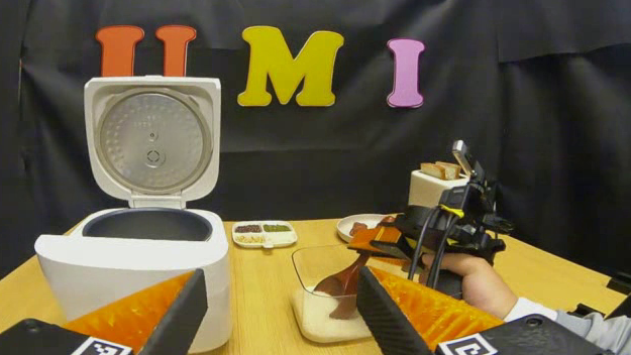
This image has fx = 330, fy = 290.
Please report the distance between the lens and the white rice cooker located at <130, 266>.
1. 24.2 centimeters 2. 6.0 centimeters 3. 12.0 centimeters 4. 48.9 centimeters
1

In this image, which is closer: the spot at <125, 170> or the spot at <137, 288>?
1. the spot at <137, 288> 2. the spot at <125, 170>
1

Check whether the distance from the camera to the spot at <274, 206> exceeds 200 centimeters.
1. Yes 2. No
2

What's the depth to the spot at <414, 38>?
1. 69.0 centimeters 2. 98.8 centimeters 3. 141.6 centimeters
2

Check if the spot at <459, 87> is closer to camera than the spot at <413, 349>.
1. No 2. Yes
1

